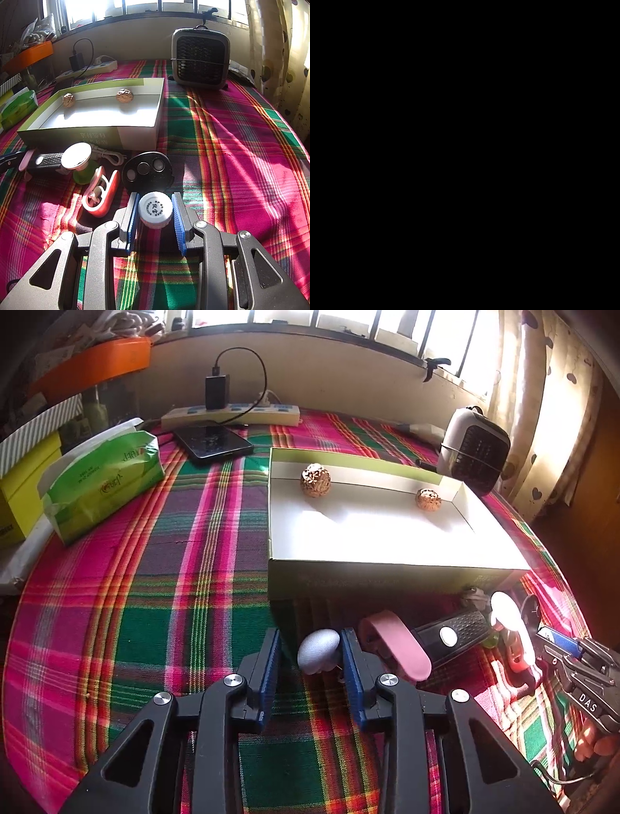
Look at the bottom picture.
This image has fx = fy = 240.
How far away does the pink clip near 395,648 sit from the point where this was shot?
~11.1 centimeters
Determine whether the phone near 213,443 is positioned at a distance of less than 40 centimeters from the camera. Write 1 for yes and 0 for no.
1
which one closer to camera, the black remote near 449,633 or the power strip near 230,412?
The black remote
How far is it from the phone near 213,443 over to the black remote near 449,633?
~31.9 centimeters
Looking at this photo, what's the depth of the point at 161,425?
~31.1 centimeters
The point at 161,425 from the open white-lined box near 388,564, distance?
~45.0 centimeters
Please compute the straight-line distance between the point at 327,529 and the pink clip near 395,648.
~11.1 centimeters
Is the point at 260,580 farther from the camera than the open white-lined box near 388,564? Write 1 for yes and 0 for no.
1
